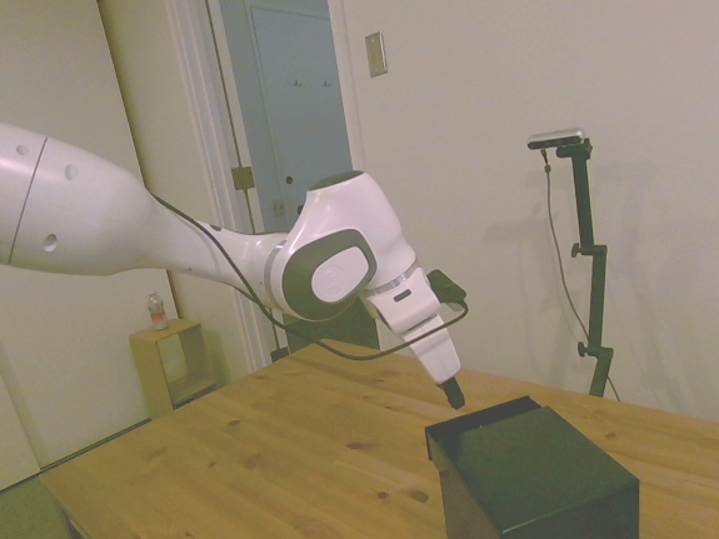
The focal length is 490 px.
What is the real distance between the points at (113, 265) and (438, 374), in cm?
34.5
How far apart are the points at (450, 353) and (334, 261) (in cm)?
17.0
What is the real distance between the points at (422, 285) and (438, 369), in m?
0.10
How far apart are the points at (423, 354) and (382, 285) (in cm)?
9.4
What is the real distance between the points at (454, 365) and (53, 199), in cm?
41.0
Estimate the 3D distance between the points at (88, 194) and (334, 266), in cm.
22.3
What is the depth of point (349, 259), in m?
0.52
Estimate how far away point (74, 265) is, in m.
0.40
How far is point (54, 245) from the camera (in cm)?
37.6
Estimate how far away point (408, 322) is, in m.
0.55
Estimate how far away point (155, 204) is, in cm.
47.4
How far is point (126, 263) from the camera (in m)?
0.43
